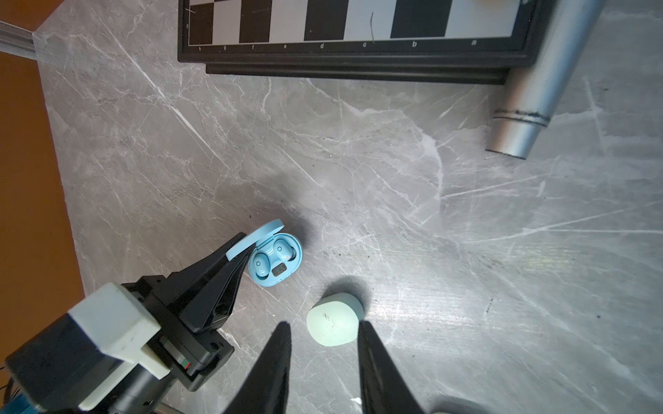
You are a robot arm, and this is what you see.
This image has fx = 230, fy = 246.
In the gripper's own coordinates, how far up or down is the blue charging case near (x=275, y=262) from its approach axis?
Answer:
down 3 in
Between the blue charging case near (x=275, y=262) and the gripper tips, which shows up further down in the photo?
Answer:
the gripper tips
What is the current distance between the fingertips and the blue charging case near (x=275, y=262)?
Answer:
6 in
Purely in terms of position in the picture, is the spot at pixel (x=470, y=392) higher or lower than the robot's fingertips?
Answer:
lower
